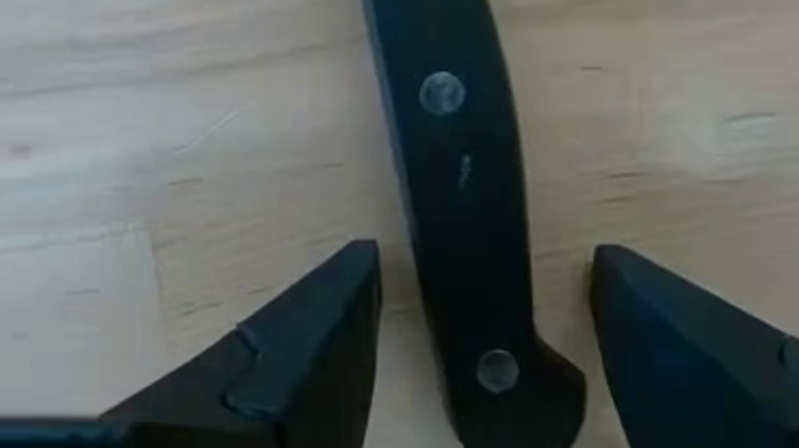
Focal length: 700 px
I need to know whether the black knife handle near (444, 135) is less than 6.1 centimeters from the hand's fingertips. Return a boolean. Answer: True
